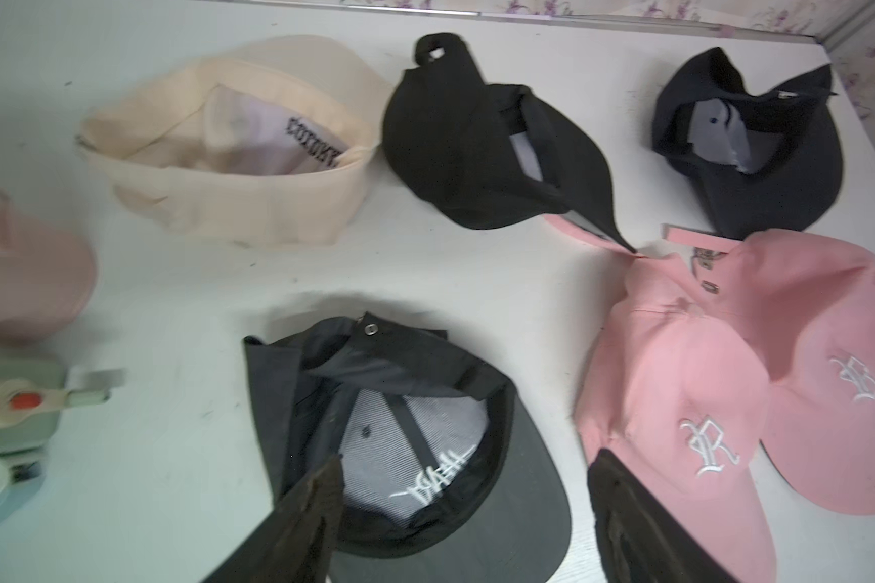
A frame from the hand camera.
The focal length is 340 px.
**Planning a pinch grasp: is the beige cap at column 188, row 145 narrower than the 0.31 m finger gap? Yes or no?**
yes

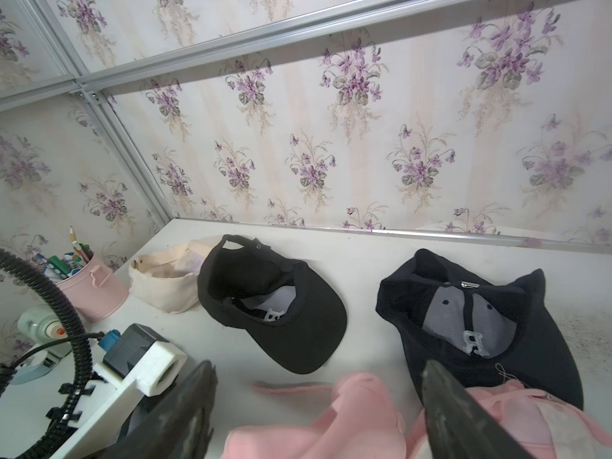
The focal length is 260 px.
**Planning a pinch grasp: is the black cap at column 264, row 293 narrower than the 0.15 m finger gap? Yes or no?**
no

